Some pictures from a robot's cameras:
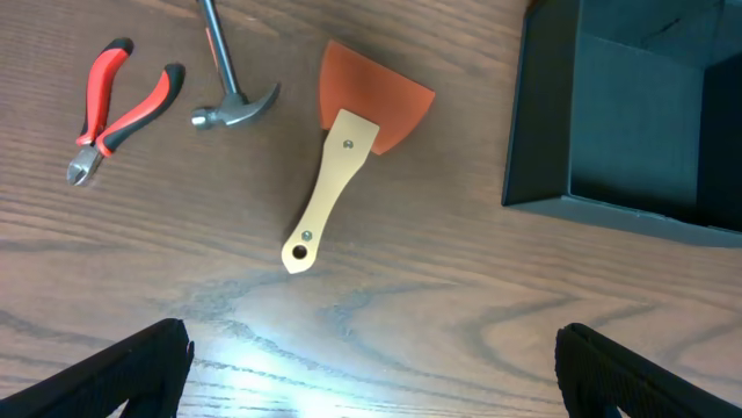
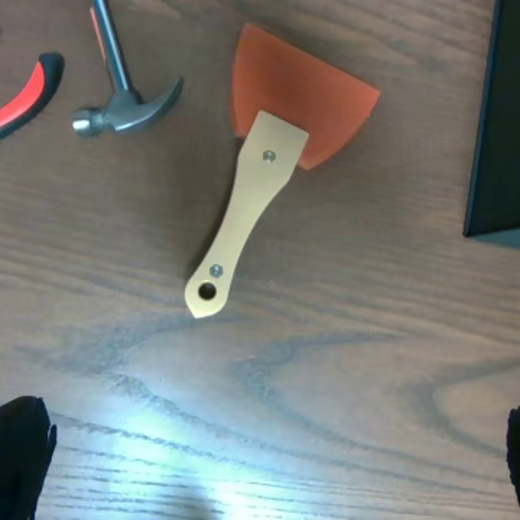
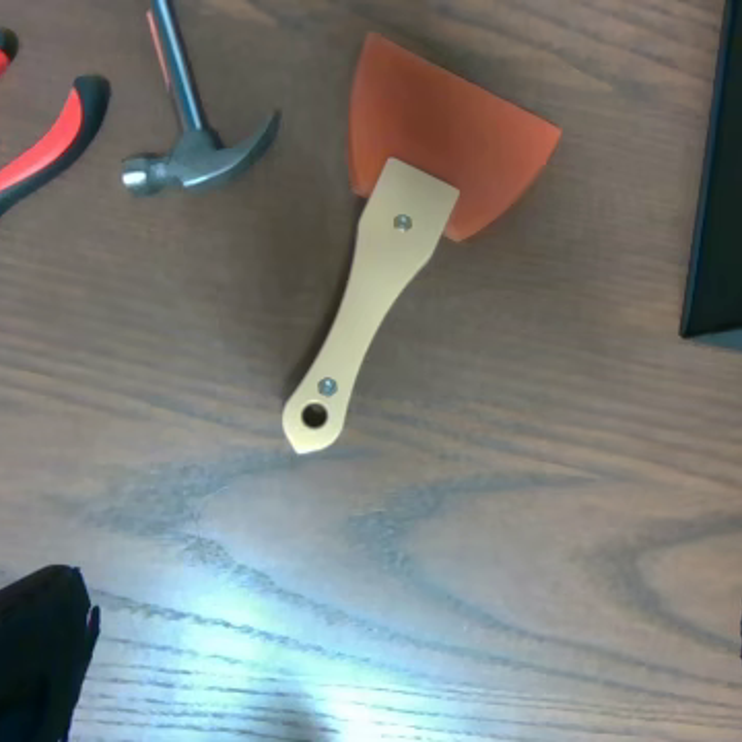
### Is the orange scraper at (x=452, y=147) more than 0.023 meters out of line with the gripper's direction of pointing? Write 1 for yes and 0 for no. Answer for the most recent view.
1

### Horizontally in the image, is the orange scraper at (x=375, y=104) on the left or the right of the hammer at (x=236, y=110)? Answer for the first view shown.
right

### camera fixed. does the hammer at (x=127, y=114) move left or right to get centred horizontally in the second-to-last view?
right

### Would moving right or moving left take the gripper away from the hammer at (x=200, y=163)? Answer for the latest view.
right

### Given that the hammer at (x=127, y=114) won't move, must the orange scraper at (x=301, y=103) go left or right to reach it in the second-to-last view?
left

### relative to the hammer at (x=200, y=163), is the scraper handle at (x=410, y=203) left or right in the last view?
right

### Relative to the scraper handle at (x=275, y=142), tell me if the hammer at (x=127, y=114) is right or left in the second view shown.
left

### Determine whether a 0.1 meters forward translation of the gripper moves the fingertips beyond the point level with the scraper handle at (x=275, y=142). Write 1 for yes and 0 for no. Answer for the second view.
0

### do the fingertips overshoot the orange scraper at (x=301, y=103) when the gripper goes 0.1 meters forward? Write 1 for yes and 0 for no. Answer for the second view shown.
0

